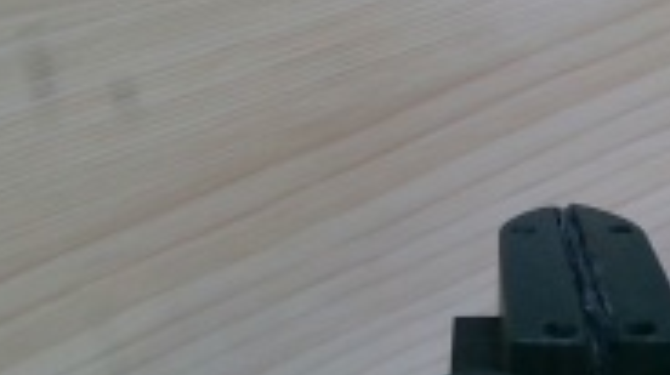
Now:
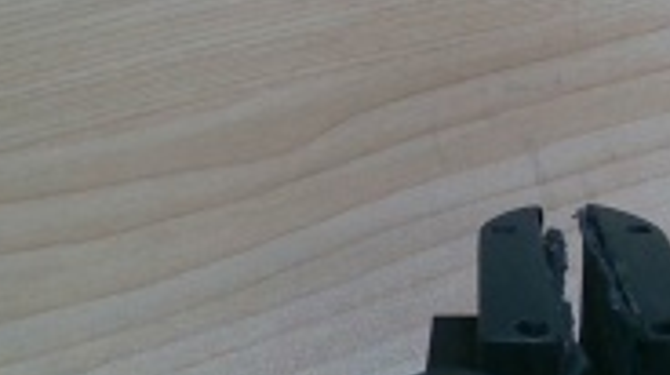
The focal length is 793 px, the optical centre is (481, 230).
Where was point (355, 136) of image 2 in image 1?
out of view
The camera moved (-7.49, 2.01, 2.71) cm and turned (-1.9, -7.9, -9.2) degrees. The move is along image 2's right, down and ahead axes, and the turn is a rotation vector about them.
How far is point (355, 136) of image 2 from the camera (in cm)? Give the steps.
Same point in image 1: out of view, so can't triangulate
Depth ~ 17.3 cm
